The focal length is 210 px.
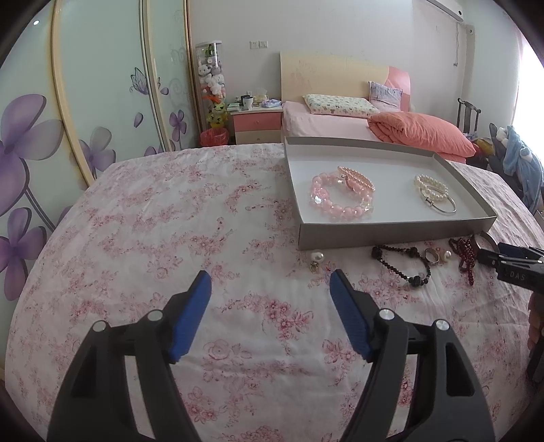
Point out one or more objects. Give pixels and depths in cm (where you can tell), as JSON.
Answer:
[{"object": "white pearl bracelet", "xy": [430, 187]}, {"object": "nightstand", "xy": [257, 124], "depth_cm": 173.7}, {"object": "floral cloth", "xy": [170, 221], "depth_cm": 23.0}, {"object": "orange quilt", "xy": [422, 131], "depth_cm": 89.5}, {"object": "pearl earring", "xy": [317, 259], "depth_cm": 18.2}, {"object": "black bead bracelet", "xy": [405, 265]}]

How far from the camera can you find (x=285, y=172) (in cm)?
30.0

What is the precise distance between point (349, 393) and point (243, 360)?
0.079 meters

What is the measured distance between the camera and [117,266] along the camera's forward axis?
7.06 inches

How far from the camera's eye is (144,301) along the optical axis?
153 mm

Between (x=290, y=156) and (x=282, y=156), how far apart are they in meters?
0.018

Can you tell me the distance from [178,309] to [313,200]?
19.8 centimetres

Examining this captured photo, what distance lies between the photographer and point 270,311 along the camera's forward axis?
0.499ft

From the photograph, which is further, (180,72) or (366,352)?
(180,72)

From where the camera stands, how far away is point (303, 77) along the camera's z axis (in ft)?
5.425

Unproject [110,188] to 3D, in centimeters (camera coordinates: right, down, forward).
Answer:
(-29.9, -6.2, 30.1)

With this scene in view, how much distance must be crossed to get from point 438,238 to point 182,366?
29.1 centimetres

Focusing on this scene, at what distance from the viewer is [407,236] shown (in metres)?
0.185

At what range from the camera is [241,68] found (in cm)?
163.4

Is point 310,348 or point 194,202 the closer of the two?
point 310,348

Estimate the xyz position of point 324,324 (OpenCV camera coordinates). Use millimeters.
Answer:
(40, 78, 141)

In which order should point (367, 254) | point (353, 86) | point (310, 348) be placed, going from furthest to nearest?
point (353, 86)
point (367, 254)
point (310, 348)

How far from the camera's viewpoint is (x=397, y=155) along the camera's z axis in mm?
328
